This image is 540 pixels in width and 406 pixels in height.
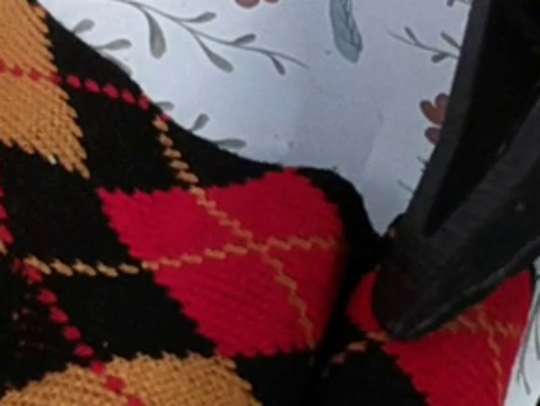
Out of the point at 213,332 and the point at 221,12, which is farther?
the point at 221,12

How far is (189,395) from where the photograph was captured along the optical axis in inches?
3.25

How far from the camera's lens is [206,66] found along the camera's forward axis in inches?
5.42

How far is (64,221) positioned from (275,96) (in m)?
0.062

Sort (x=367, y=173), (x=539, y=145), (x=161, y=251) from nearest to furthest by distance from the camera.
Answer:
(x=539, y=145) → (x=161, y=251) → (x=367, y=173)

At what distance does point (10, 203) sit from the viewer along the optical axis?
0.094 meters

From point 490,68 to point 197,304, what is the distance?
63mm

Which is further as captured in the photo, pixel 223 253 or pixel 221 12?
pixel 221 12

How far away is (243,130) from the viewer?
134 mm

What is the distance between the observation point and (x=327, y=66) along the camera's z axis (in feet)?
0.498

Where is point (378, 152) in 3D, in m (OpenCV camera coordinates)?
(0.025, -0.012, 0.146)

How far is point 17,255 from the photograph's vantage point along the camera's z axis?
91 mm

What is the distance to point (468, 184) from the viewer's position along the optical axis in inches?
3.91

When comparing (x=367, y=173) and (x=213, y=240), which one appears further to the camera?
(x=367, y=173)

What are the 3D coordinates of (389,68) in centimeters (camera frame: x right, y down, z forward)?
(3.0, -3.5, 16.0)

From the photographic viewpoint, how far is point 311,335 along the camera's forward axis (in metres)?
0.096

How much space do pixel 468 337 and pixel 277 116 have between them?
67 millimetres

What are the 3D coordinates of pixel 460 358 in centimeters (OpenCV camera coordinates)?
(2.8, 2.4, 9.2)

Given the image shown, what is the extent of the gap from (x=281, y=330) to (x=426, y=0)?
126mm

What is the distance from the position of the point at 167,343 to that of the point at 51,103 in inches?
1.81

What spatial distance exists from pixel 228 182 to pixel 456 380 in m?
0.050

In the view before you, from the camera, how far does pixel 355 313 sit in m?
0.098

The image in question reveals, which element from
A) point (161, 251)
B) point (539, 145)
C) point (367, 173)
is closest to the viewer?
point (539, 145)
